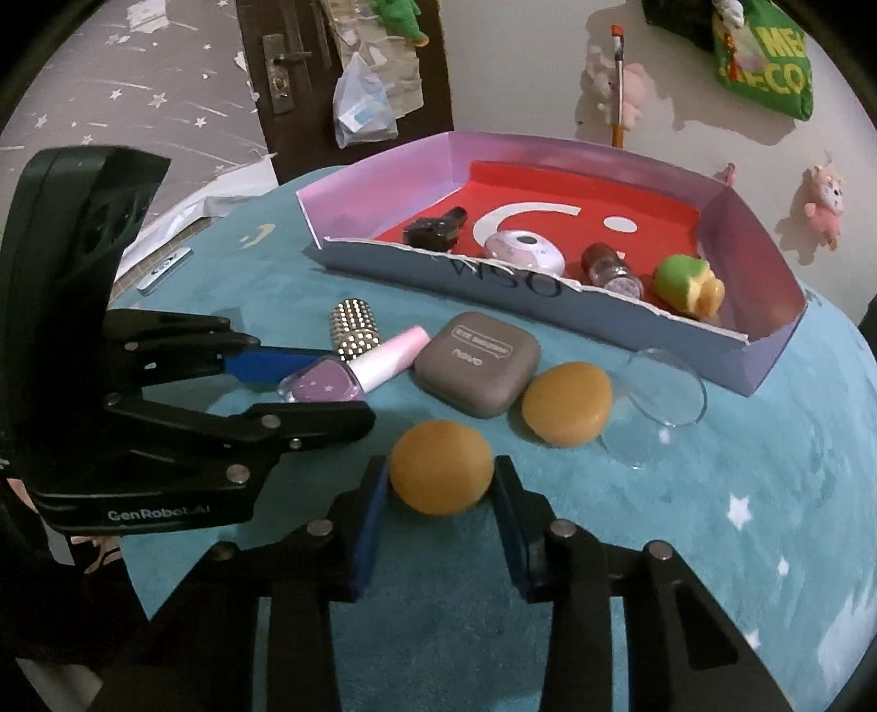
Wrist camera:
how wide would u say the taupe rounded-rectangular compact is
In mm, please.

Roughly 47mm.

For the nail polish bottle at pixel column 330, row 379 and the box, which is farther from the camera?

The box.

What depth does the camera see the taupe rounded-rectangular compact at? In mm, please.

Roughly 143mm.

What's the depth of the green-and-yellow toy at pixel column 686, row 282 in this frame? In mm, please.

Roughly 150mm.

